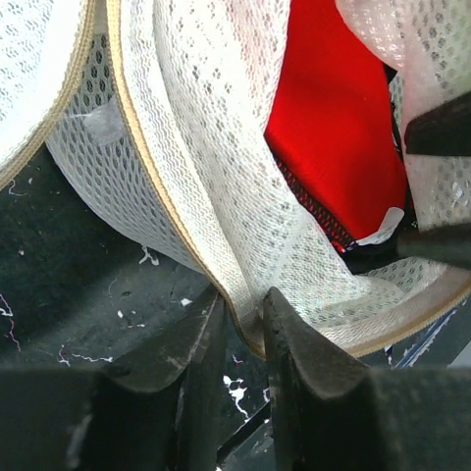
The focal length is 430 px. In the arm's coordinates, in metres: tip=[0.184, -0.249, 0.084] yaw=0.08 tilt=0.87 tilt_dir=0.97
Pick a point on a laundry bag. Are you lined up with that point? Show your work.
Laundry bag: pixel (136, 80)
Going straight down, the gripper lands at: (156, 249)
Gap right in the image: about -0.039 m
Gap up in the image: about 0.066 m
Image right, in the arm's axes = (cos(yaw), sin(yaw)) = (cos(0.08), sin(0.08)) = (0.997, 0.080)
Image up, in the arm's axes = (-sin(yaw), cos(yaw)) = (-0.080, 0.997)
Move = gap right * image right + gap up * image up = -0.039 * (0.997, 0.080) + 0.066 * (-0.080, 0.997) = (-0.044, 0.063) m
Goal = tip + move = (0.184, -0.249) + (-0.044, 0.063) = (0.140, -0.186) m
Length of the move = sqrt((-0.044)^2 + 0.063^2) = 0.077 m
Lined up (within 0.02 m)? 0.077 >= 0.02, so no
